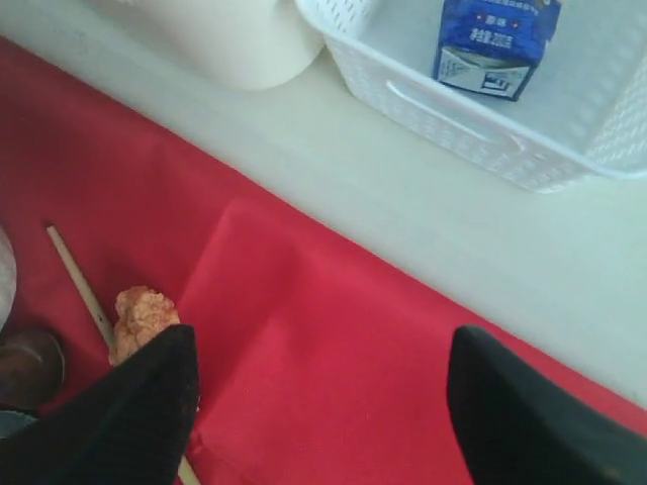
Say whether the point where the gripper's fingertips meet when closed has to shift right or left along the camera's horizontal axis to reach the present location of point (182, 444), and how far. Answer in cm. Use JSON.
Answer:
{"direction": "left", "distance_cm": 3.2}

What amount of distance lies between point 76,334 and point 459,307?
204mm

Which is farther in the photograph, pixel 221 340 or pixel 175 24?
pixel 221 340

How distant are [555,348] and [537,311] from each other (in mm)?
18

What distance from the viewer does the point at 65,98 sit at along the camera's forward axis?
11.45 inches

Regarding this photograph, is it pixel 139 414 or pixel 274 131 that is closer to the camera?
pixel 139 414

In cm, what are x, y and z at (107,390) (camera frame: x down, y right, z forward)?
(2.9, -3.6, 8.6)

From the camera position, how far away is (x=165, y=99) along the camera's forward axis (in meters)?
0.290

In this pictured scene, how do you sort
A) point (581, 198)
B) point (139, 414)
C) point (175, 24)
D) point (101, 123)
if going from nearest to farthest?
point (139, 414) → point (175, 24) → point (581, 198) → point (101, 123)

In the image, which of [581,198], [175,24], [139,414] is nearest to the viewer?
[139,414]

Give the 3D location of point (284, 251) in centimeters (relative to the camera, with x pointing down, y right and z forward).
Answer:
(1.5, -1.9, 25.8)

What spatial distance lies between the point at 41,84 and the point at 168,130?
0.283 ft

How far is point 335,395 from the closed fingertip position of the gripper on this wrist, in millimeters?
138

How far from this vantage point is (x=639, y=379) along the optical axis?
0.770 feet

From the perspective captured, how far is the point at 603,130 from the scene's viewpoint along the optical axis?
24.5cm

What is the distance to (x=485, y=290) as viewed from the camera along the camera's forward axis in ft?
0.818

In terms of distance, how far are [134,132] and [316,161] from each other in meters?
0.104

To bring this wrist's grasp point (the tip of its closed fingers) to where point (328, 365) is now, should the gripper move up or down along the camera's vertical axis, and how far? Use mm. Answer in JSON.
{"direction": "down", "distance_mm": 38}

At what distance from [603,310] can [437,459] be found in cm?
10.6

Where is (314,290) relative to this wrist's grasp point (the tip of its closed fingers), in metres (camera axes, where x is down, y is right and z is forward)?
(0.001, -0.005, 0.134)

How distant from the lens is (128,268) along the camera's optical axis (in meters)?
0.273

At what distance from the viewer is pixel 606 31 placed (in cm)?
25.3

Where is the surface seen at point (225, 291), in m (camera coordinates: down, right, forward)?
(0.036, -0.050, 0.263)

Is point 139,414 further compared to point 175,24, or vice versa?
point 175,24

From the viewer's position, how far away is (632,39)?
251 mm

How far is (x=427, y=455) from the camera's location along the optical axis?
23.8 cm

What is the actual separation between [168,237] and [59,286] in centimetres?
6.9
